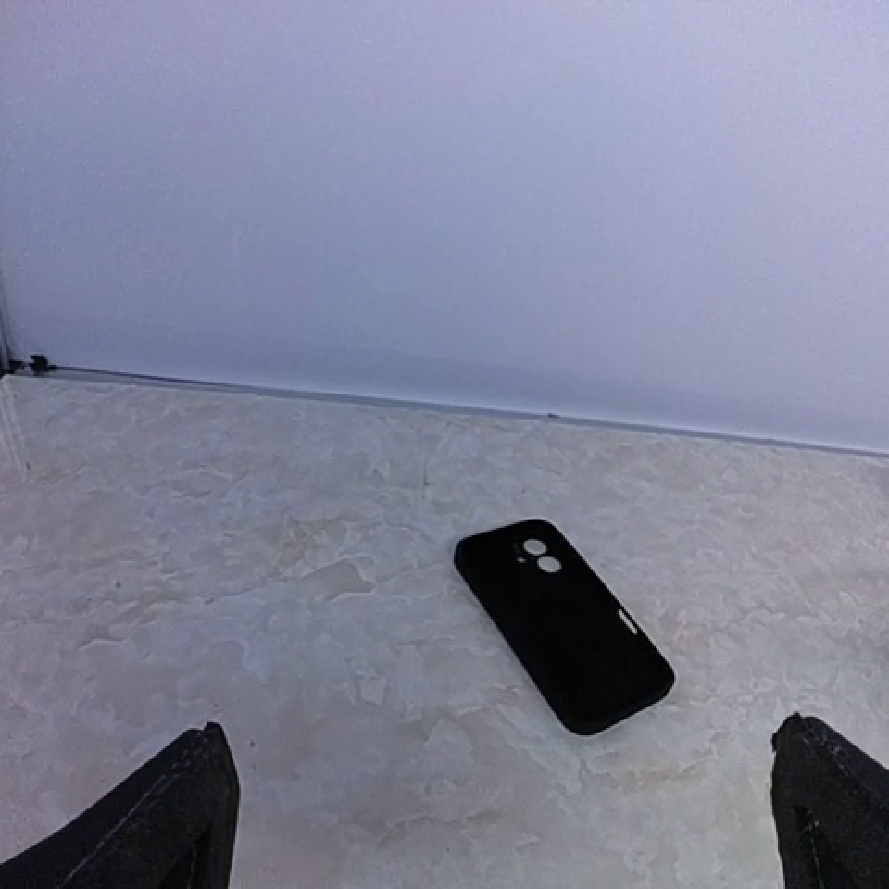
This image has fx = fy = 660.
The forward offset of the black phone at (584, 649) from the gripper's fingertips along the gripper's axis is 21.3 centimeters.
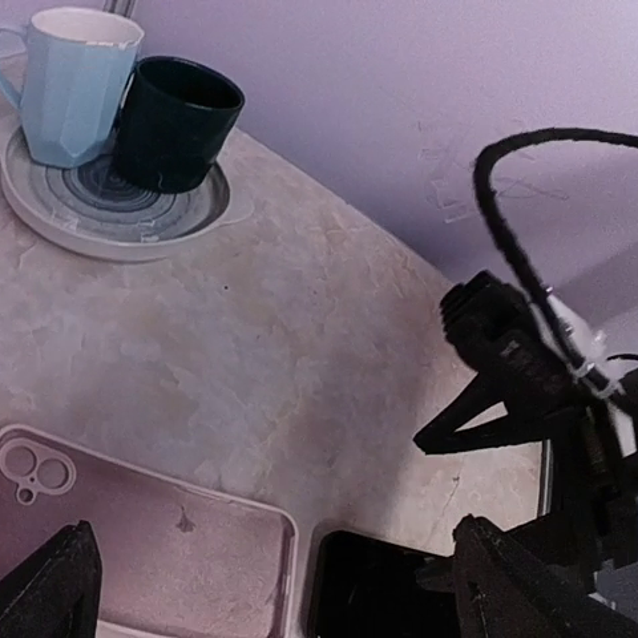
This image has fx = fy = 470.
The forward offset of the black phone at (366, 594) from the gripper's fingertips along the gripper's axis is 7.7 centimeters.
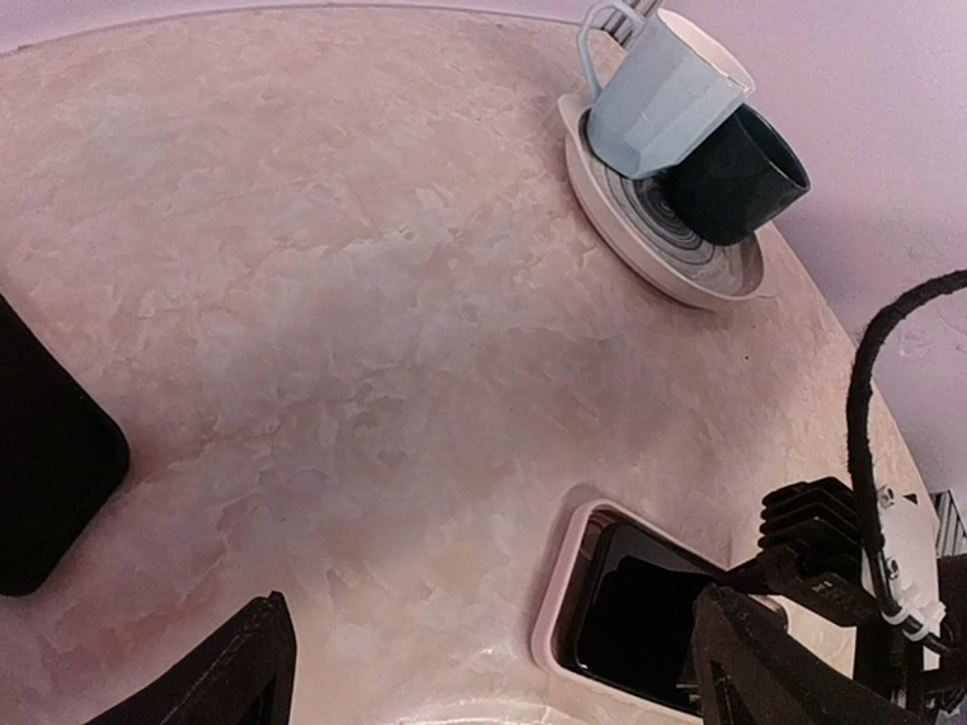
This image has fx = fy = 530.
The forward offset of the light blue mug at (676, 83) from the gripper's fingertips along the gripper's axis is 26.4 centimeters.
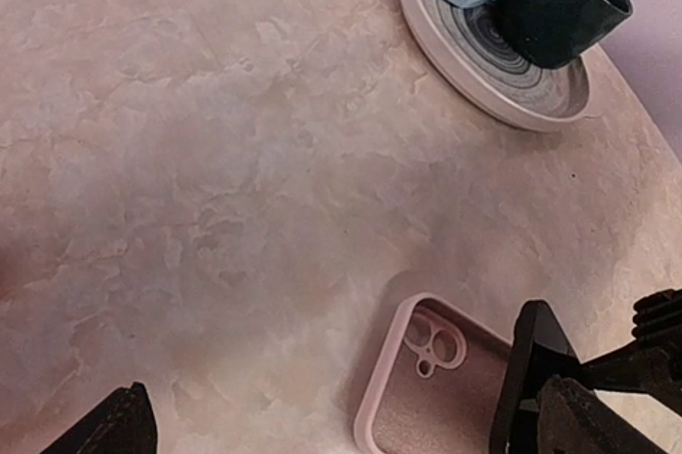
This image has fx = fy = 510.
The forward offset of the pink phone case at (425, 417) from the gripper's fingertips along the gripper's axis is 7.9 centimeters.
